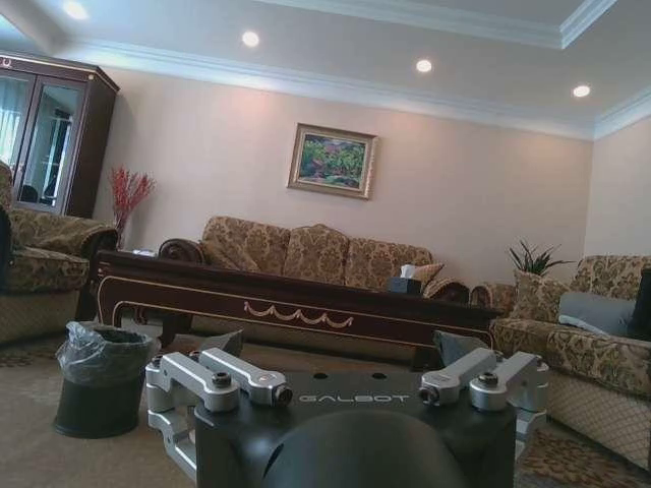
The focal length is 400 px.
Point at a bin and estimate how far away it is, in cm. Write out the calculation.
Position in the image: (103, 377)
Endpoints: (85, 437), (112, 327)
Size in the image = sqrt((112 - 85)^2 + (437 - 327)^2) = 113 px
Physical size: about 32.5 cm
Distance = focal length * physical size / size in the image = 400 * 32.5 / 113 = 115.0 cm
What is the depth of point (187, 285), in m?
1.606
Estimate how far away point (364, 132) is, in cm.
385.9
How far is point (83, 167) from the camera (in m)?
3.448
